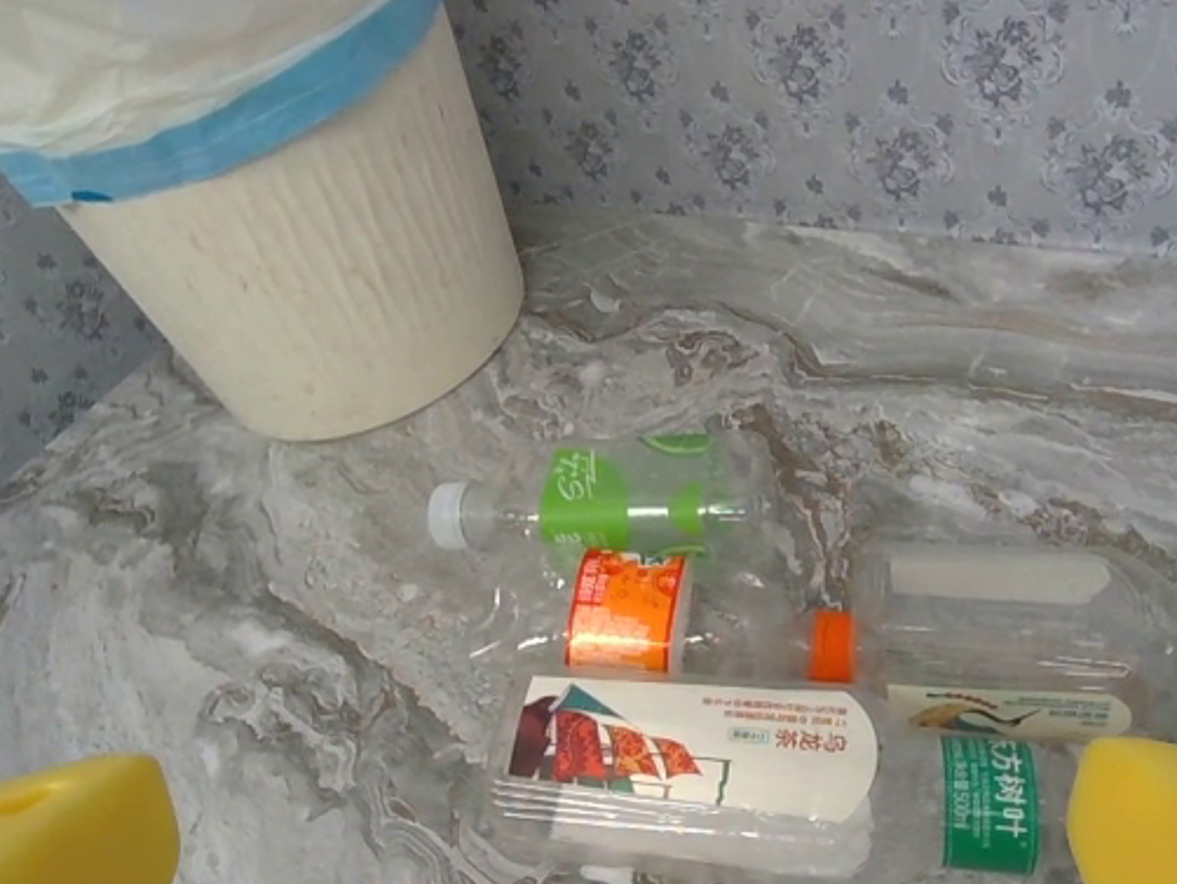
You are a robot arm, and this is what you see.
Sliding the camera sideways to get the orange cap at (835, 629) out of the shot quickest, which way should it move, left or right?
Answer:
left
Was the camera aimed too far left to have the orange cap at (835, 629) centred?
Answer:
yes
